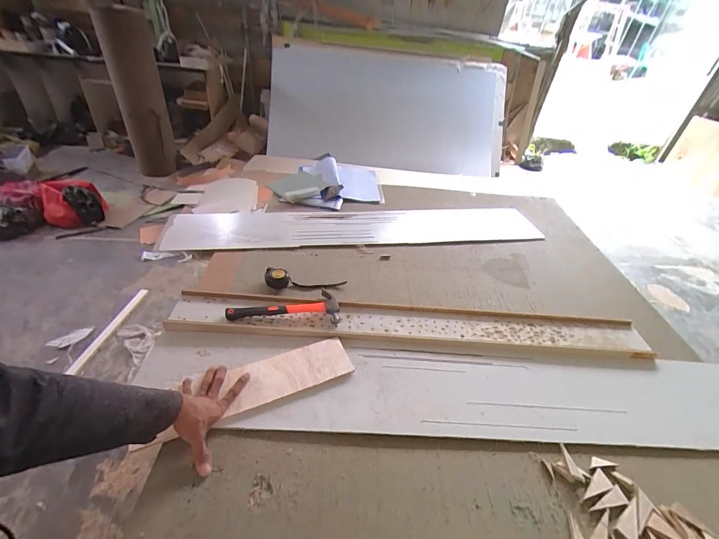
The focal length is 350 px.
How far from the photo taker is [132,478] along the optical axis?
4.014 feet

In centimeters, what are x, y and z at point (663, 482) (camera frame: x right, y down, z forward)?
(54.0, 37.9, 61.7)

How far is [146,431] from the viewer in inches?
19.90

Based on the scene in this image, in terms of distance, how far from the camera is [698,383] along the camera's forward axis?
77.8 centimetres

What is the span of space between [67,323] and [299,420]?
1679mm

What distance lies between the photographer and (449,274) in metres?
1.041

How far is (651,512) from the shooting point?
58.0 centimetres

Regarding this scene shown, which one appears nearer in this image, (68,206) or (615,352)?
(615,352)

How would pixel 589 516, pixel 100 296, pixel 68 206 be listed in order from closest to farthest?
pixel 589 516, pixel 100 296, pixel 68 206

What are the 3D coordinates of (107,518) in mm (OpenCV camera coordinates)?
(-813, 802, 1120)

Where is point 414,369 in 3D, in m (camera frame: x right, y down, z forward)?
(0.121, 0.221, 0.764)

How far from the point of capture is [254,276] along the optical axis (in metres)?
0.952

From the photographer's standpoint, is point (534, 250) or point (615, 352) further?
point (534, 250)

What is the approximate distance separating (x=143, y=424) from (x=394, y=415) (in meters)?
0.424

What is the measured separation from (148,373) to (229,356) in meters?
0.151

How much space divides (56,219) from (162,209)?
59.5 centimetres

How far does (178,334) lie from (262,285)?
0.238 meters

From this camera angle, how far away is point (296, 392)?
0.688 m

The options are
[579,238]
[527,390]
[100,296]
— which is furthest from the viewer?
[100,296]

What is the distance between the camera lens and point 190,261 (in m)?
2.158

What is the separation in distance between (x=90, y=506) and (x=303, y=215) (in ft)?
3.885

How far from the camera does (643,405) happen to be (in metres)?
0.728
